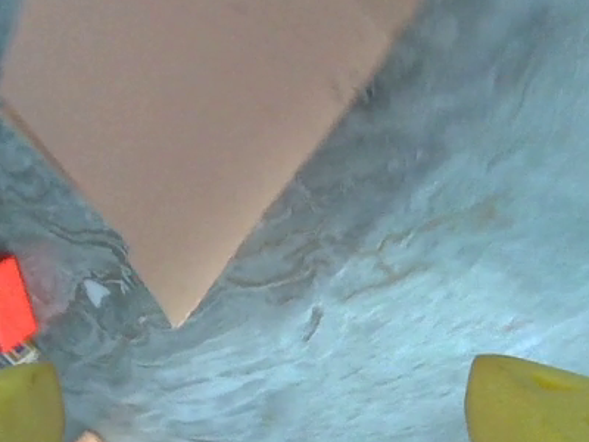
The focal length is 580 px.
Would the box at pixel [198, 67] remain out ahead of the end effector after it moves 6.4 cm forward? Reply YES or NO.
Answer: YES
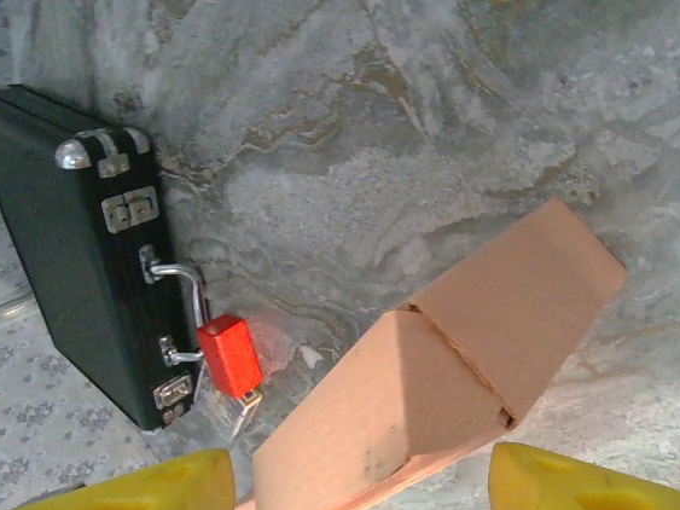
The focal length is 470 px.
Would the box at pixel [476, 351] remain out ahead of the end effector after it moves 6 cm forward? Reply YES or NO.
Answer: NO
